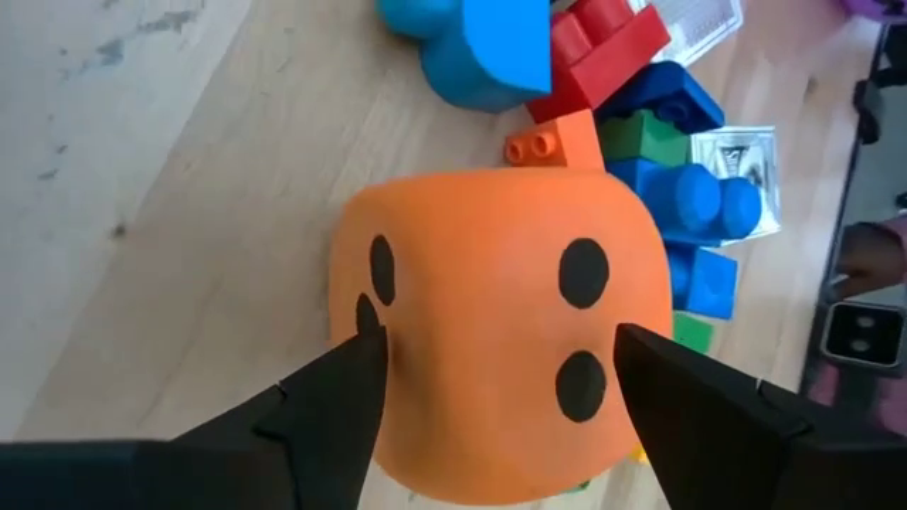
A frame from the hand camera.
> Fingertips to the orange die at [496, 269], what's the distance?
Looks like 0.023 metres.
